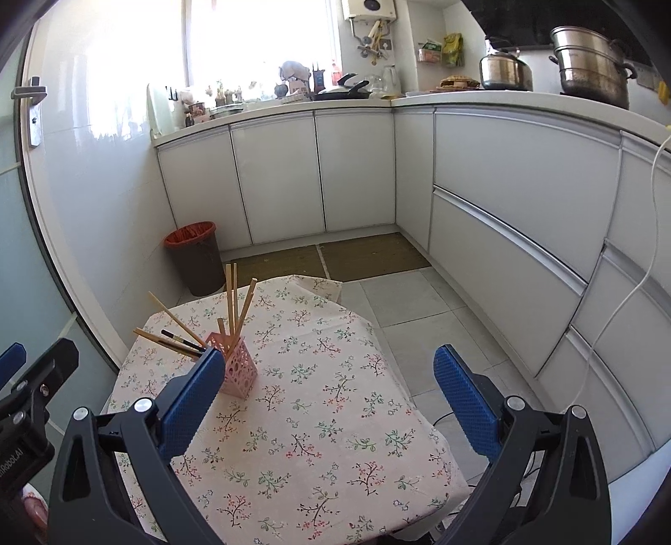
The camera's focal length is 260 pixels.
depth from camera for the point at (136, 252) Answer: 0.803 metres
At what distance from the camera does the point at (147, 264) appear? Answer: 0.879 metres
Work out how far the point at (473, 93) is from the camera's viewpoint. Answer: 0.539 metres
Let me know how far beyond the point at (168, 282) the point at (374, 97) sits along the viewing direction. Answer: 0.204 metres
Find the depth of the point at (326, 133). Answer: 1.126 metres
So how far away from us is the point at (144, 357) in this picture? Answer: 0.493 metres
